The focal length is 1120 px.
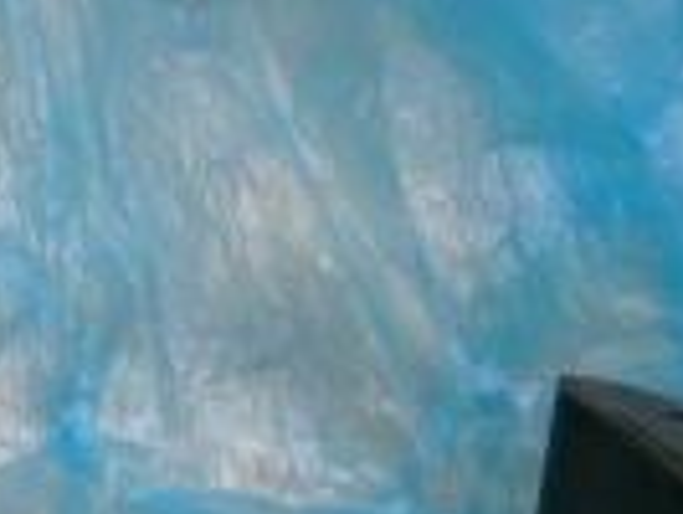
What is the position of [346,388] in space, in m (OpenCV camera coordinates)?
(0.000, 0.014, 0.119)

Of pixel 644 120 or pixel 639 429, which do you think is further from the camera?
pixel 644 120

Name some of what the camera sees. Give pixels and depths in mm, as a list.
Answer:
- crumpled blue plastic bag [187, 136]: 133 mm

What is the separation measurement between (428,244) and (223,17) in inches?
1.60

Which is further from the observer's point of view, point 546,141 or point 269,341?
point 546,141

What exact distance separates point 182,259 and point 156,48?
0.104 ft

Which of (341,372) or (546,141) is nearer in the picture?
(341,372)

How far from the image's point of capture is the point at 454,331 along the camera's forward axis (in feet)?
0.412

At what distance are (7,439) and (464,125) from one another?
0.225 ft

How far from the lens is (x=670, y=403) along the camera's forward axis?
9.1 centimetres

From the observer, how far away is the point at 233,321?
12.0 centimetres

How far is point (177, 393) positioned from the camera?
0.373 feet

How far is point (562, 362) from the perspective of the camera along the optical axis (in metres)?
0.124

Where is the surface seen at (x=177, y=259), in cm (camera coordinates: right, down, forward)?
(-1.8, 0.0, 12.3)

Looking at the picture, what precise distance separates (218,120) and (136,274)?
0.081 ft

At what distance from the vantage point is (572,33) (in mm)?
154

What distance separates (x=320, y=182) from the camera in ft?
0.438

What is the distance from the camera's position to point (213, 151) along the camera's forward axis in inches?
5.23
